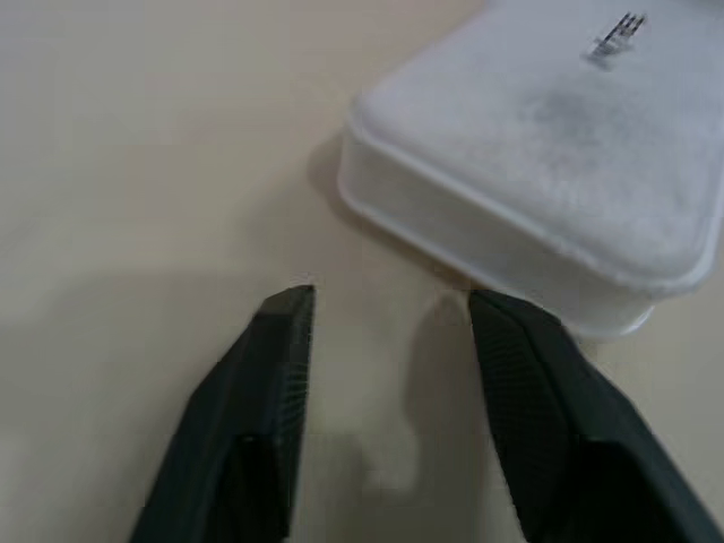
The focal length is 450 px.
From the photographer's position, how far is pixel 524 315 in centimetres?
8.2

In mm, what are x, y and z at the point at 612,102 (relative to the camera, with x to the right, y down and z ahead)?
(64, -44, 112)

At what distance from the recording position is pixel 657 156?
0.334 feet

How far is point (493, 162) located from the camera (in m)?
0.099

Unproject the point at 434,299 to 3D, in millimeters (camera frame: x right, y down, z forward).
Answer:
(18, 7, 112)

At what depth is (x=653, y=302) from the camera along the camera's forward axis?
0.096 metres

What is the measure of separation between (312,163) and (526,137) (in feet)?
0.209

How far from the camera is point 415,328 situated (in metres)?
0.108

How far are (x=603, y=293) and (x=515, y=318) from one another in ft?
0.100

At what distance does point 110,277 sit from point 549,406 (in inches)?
4.05

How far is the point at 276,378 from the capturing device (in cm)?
6.7

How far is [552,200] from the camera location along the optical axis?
8.9cm

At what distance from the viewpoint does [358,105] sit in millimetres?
108

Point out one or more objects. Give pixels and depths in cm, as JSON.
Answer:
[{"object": "box", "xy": [543, 180], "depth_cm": 9.2}]

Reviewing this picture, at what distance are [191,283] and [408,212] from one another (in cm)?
5.7
